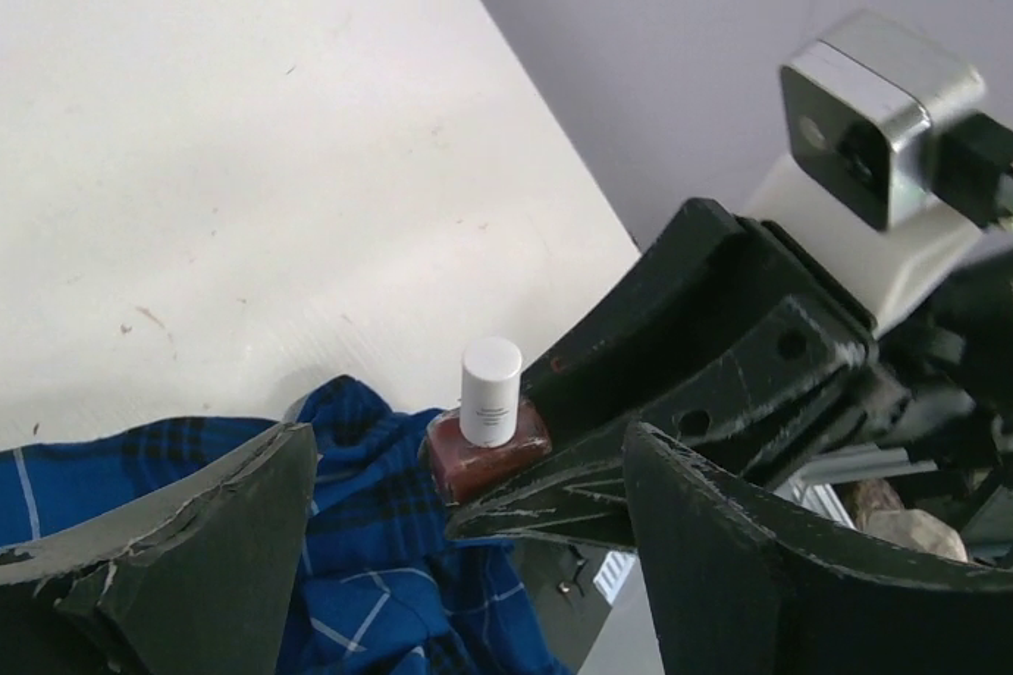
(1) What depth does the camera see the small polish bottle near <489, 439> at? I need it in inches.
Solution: ~7.2 inches
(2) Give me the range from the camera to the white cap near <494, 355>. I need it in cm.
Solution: ~16.5 centimeters
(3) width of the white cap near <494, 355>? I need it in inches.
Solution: ~0.6 inches
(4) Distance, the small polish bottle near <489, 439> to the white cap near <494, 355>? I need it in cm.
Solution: ~2.9 centimeters
